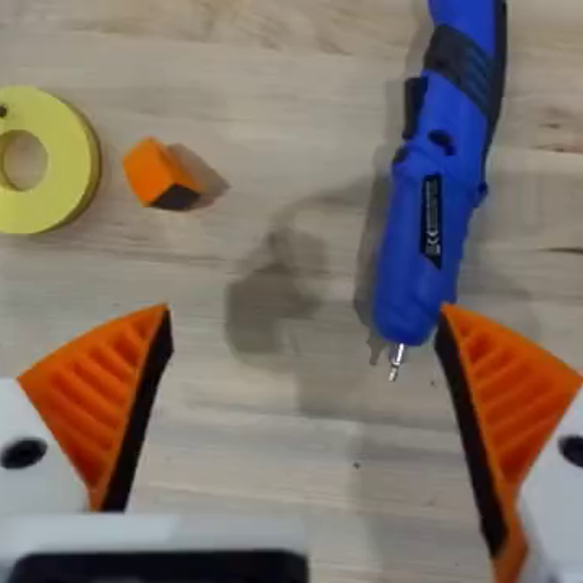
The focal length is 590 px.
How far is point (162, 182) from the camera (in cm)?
28.6
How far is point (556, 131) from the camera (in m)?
0.364
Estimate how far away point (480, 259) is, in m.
0.372
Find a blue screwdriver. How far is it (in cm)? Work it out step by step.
Pixel: (452, 96)
Opposite edges: (393, 181), (482, 196)
Size in pixels = sqrt((482 - 393)^2 + (196 - 181)^2) = 90 px
Actual size ≈ 5.1 cm
Depth = focal length * actual size / size in pixels = 590 * 5.1 / 90 = 33.4 cm
